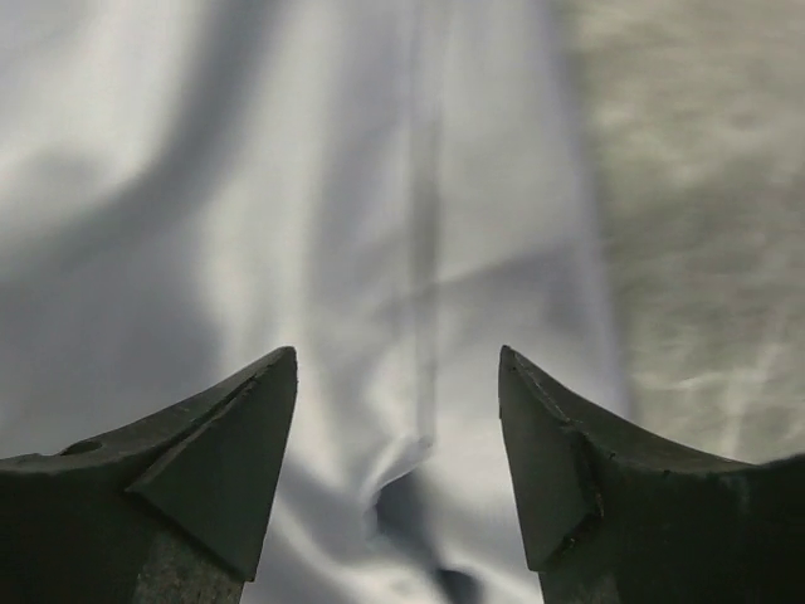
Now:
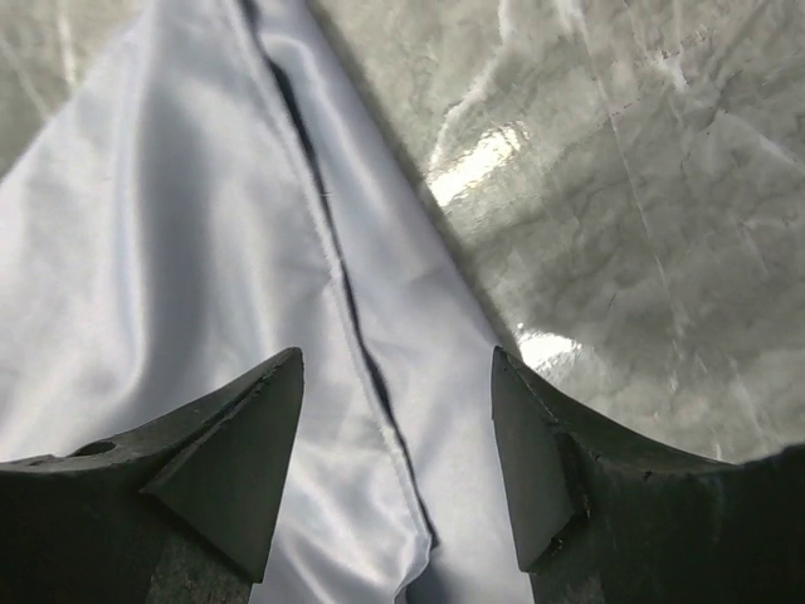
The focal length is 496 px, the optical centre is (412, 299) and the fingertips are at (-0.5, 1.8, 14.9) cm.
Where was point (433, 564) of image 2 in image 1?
[420, 467]
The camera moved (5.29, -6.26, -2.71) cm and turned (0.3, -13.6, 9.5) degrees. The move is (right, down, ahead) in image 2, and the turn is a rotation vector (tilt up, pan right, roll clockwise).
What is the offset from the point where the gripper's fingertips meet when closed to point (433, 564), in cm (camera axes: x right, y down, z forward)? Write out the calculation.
Same point in image 1: (420, 467)
Lens distortion: small
Without the rotation = (420, 467) rotated by (-0.3, 13.6, -9.5) degrees = (570, 463)
Disparity in x = 570 - 433 = 137 px
Pixels from centre = 570 - 412 = 158 px
Depth = (focal length * move right - pixels from centre * move ahead) / disparity = (496 * 5.29 - 158 * (-2.71)) / 137 = (2623.84 - (-428.18)) / 137 = 3052.02 / 137 = 22.3 cm
Right of the camera = (x - centre x) * depth / focal length = (433 - 412) * 22.3 / 496 = 0.9 cm
Down from the camera = (y - centre y) * depth / focal length = (564 - 299) * 22.3 / 496 = 11.9 cm
From the fingertips = (right, down, depth) - fingertips = (0.9, 11.9, 22.3) - (-0.5, 1.8, 14.9) = (1.4, 10.1, 7.4) cm
Between the fingers? no
